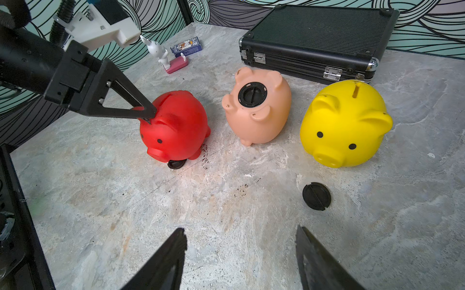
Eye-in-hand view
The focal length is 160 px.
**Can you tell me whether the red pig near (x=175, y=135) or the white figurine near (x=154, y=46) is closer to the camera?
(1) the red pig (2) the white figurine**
(1)

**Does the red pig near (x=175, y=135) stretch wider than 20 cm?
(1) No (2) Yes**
(1)

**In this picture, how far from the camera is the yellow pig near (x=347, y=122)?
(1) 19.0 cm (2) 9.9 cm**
(1)

